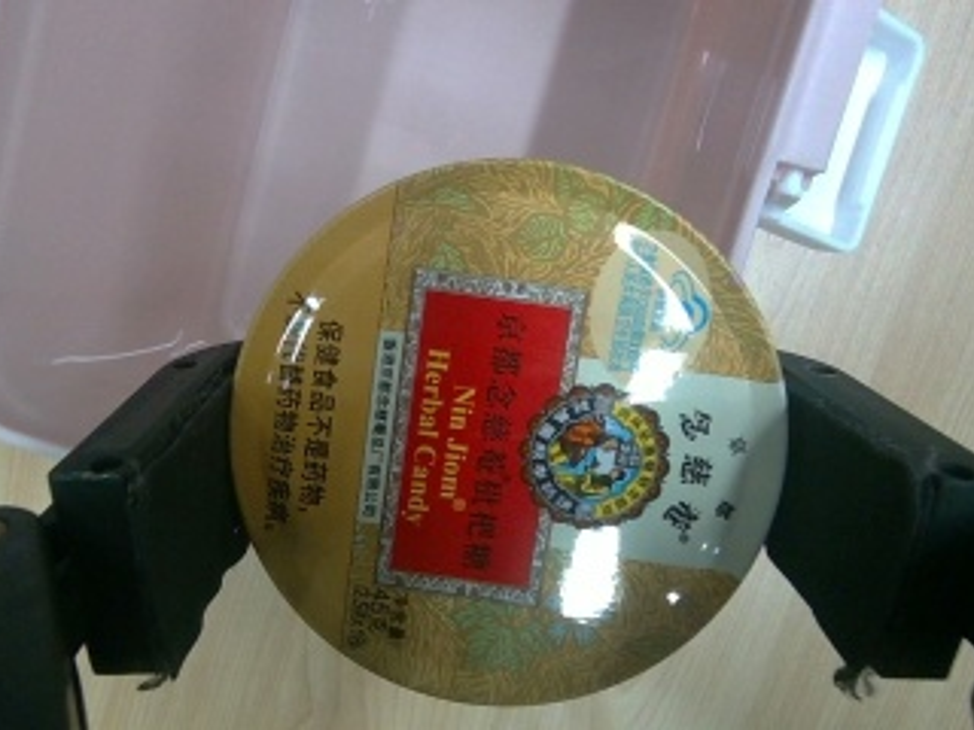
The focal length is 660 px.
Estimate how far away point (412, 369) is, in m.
0.08
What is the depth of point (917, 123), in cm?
22.4
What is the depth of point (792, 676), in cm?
24.9
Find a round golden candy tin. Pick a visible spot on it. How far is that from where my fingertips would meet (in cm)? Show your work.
Where the fingertips would meet: at (488, 409), depth ≈ 11.4 cm
Round golden candy tin: at (509, 415), depth ≈ 8.1 cm
Forward = object depth − fingertip depth = 8.1 − 11.4 = -3.3 cm
Right of the fingertips ≈ 0.0 cm
Down from the fingertips ≈ -0.1 cm
Total distance = √(forward² + right² + down²) = √((-3.3)² + 0.0² + (-0.1)²) = 3.3 cm
